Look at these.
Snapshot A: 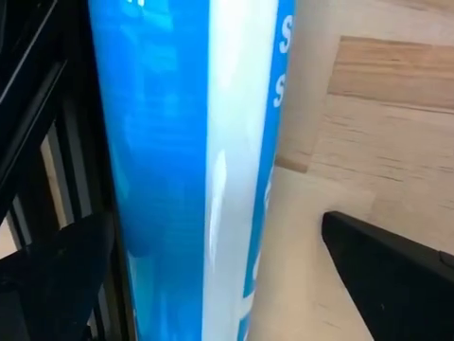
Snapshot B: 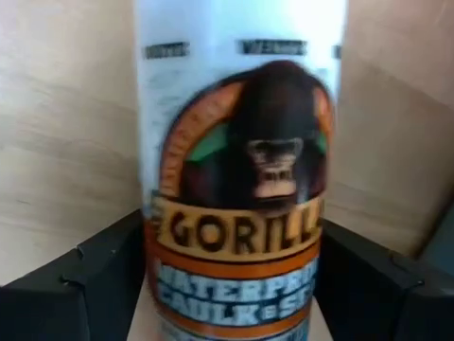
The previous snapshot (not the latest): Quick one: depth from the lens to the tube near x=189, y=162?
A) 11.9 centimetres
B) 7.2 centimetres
B

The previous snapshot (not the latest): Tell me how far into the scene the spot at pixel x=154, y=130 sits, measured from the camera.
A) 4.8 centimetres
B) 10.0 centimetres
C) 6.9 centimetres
C

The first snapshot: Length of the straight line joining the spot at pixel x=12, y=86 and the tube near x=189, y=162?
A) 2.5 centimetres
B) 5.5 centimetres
B

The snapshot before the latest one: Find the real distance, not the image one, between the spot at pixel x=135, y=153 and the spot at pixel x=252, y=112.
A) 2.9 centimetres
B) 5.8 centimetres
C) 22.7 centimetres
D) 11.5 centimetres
A

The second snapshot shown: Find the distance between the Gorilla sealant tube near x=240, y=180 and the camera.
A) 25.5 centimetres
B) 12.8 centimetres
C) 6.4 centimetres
C

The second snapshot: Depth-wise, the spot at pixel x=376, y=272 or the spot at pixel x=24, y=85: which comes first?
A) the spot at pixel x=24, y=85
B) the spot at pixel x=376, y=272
B

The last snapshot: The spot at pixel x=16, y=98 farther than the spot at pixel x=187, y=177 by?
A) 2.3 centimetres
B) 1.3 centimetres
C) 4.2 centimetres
A

